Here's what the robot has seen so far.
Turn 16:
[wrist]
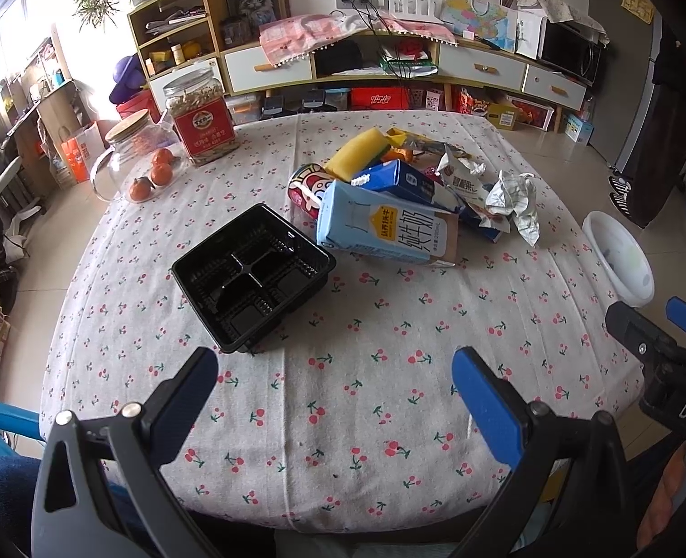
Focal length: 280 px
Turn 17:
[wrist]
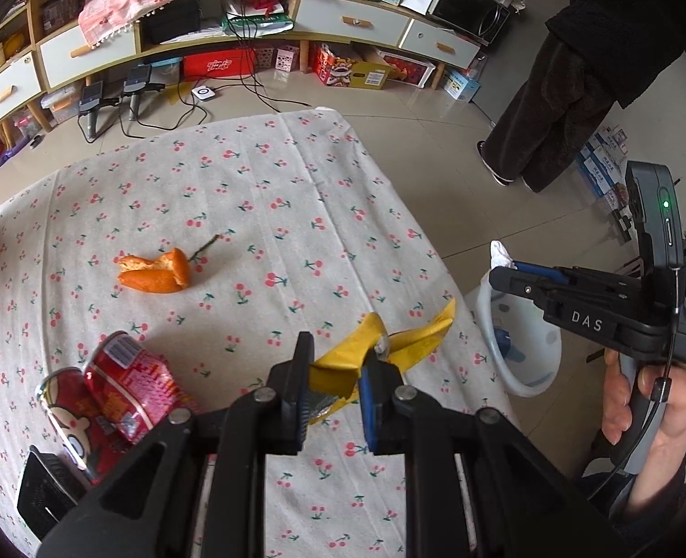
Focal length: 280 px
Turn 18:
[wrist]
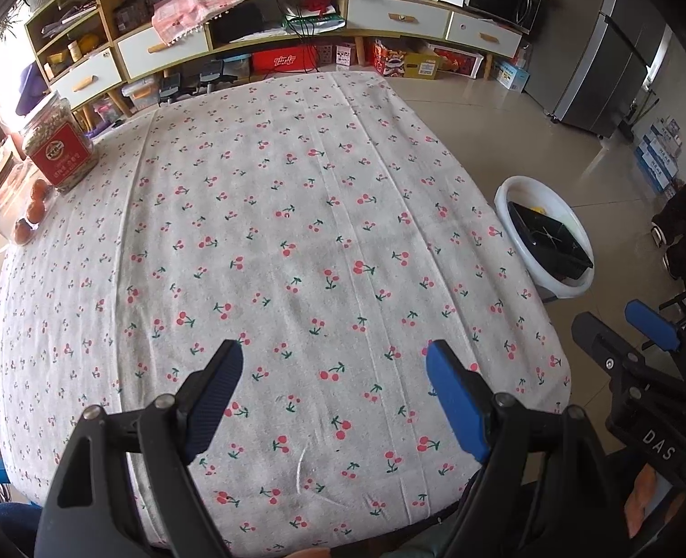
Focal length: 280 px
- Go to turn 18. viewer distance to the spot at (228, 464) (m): 0.157
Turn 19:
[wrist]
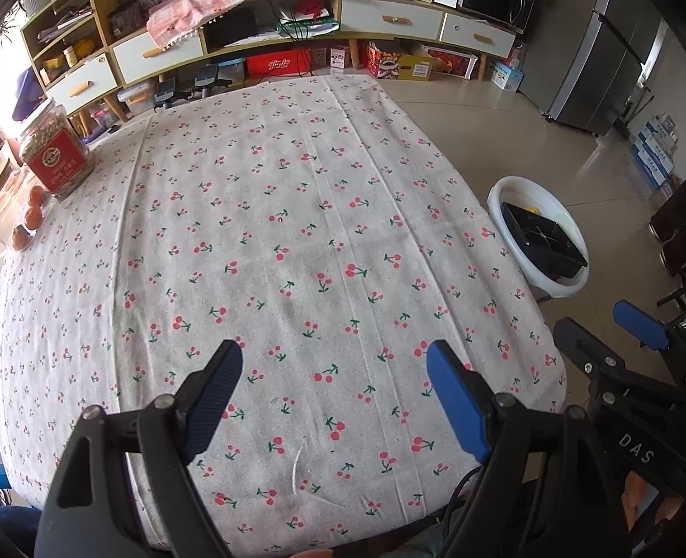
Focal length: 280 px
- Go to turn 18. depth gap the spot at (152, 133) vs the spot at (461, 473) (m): 0.130
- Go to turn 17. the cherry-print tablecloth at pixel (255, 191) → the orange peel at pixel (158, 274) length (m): 0.119
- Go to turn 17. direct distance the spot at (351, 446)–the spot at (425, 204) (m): 0.718
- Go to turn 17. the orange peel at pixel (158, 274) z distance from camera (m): 0.174
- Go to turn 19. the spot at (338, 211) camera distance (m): 0.258
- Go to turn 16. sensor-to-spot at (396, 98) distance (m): 1.081
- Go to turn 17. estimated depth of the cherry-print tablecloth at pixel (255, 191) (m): 0.242
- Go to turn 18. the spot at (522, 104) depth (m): 1.048
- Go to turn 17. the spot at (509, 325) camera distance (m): 0.409
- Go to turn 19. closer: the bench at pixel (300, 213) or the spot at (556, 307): bench at pixel (300, 213)
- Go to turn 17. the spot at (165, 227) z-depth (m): 0.205
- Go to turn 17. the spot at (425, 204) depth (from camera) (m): 0.768
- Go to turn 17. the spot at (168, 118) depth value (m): 0.632
